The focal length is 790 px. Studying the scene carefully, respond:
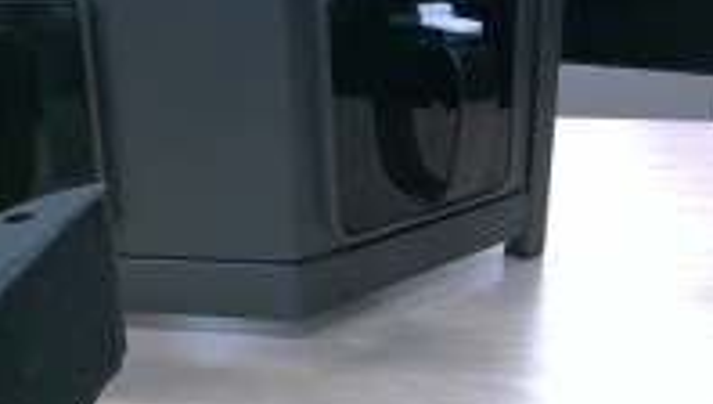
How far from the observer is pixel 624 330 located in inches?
11.08

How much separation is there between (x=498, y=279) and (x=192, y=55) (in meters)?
0.153

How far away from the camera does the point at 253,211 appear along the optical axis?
270mm

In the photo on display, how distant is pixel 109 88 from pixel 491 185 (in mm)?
153

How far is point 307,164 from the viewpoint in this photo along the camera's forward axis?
0.871 feet

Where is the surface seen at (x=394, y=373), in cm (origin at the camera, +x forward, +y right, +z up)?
(25.7, 1.3, -5.5)

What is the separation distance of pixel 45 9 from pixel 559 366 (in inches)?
8.11

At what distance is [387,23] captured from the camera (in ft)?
0.896

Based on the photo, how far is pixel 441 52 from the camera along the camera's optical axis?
0.286 m

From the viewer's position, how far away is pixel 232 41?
0.825 ft

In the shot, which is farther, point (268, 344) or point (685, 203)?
point (685, 203)

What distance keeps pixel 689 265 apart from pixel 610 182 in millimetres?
124

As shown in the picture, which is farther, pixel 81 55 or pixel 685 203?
pixel 685 203

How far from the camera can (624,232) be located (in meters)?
0.371

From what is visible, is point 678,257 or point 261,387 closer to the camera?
point 261,387

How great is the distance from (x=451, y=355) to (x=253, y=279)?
0.073 meters

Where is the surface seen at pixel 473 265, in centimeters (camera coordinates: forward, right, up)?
(33.7, 5.1, -2.7)

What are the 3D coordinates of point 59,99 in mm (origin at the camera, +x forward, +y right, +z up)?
(269, -100, 35)

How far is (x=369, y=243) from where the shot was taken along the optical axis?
29.3 cm

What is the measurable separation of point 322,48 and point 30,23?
0.096m

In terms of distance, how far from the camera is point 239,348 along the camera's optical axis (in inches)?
10.73
